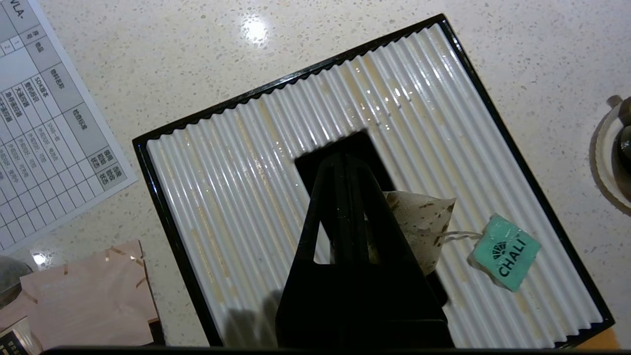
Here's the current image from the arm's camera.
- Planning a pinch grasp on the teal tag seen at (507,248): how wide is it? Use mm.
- Around 19 millimetres across.
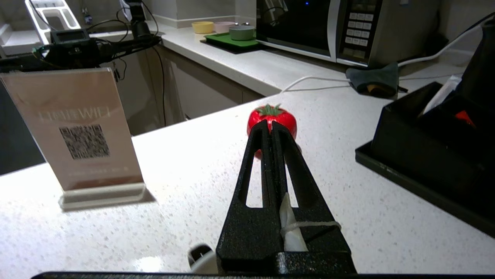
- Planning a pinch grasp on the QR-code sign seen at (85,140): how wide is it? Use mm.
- Around 43 millimetres across.
